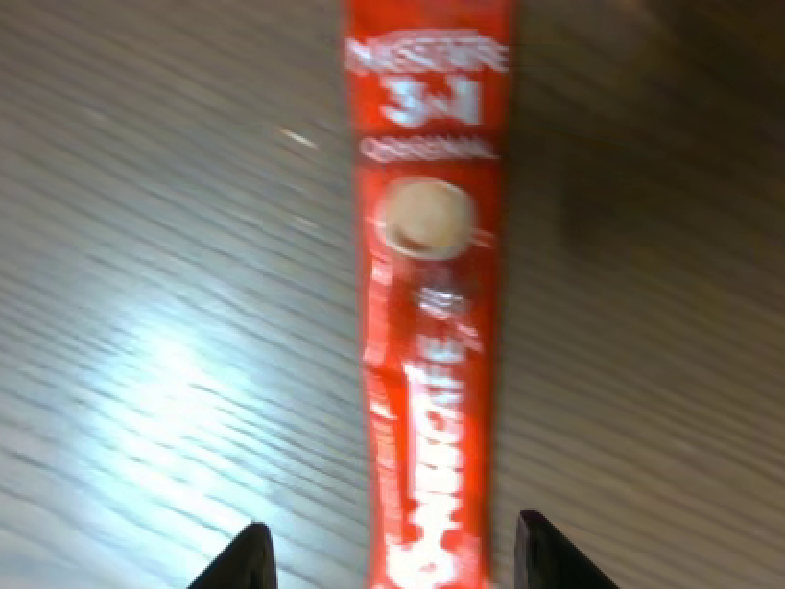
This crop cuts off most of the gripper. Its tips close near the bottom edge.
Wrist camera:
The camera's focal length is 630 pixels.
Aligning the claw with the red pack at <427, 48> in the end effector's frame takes 0.9 cm to the right and 7.3 cm up.
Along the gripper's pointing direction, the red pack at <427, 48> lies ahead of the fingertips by 6.7 cm.
